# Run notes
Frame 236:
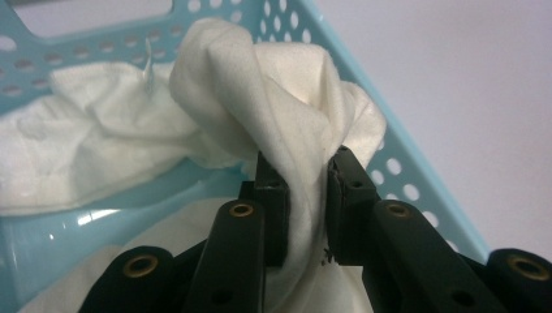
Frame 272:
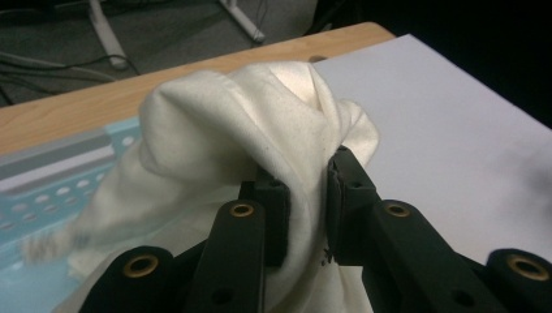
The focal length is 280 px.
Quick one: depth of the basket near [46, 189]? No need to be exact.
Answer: 223mm.
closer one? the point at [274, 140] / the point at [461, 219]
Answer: The point at [274, 140].
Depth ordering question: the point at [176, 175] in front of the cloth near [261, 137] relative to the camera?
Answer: No.
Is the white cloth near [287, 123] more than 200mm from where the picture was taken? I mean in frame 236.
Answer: No.
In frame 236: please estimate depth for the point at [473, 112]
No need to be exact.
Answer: 263mm.
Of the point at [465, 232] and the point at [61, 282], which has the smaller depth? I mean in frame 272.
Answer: The point at [61, 282].
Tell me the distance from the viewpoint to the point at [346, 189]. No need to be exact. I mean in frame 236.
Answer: 77mm.
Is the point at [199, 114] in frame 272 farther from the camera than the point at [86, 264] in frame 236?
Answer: No.
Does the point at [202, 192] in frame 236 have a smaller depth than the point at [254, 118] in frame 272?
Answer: No.
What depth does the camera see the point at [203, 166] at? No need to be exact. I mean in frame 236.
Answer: 180mm.
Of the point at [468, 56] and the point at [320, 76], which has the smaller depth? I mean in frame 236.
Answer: The point at [320, 76].
